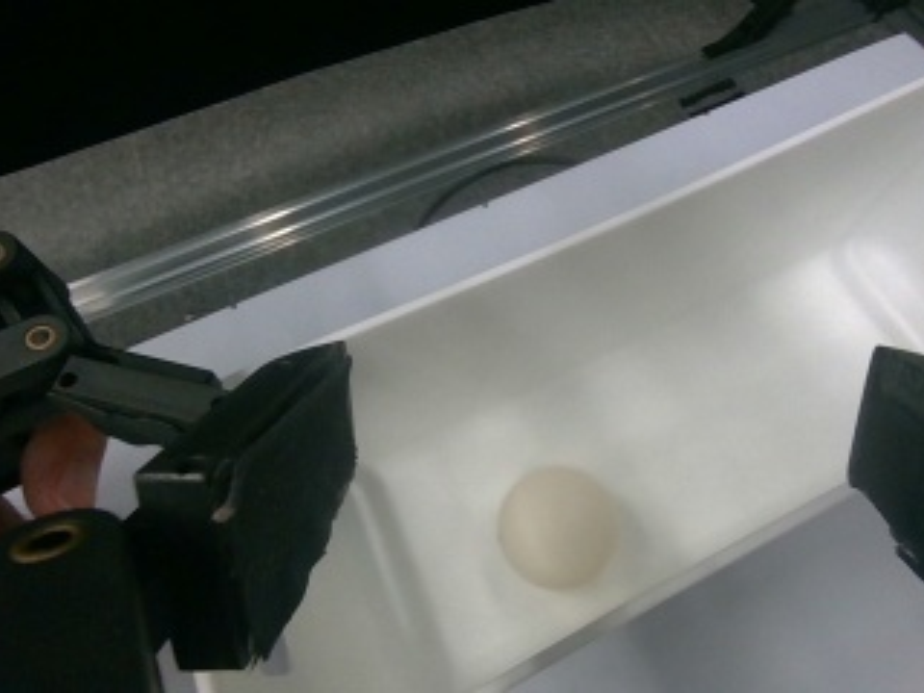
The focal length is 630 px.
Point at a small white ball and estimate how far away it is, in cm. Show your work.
Location: (555, 526)
Edge pixels: (498, 529), (619, 529)
Size in the image = 619 − 498 = 121 px
True size ≈ 4.5 cm
Depth = focal length × true size / size in the image = 630 × 4.5 / 121 = 23.4 cm
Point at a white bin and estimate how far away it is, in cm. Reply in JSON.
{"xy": [737, 215], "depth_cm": 20.9}
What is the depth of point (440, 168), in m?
1.131
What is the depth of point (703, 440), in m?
0.245
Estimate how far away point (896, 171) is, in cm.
23.4
